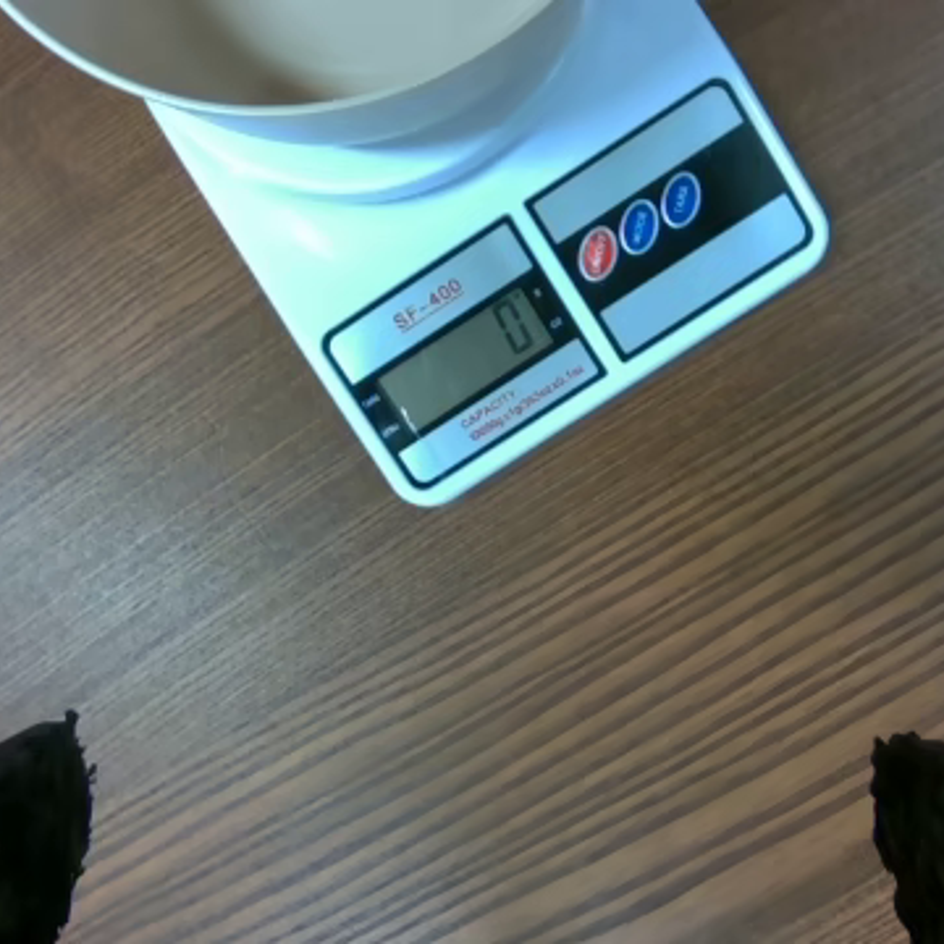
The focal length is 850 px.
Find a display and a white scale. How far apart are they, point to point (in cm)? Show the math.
Display: pixel (496, 339), depth ≈ 25.5 cm
White scale: pixel (496, 260), depth ≈ 25.2 cm
Difference across the image ≈ 2.3 cm
Depth difference = 25.5 - 25.2 = 0.3 cm
Distance = sqrt(difference across the image^2 + depth difference^2) = sqrt(2.3^2 + 0.3^2) = 2.3 cm
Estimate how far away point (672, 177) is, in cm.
24.9
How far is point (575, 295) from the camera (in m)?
0.253
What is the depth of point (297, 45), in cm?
27.1
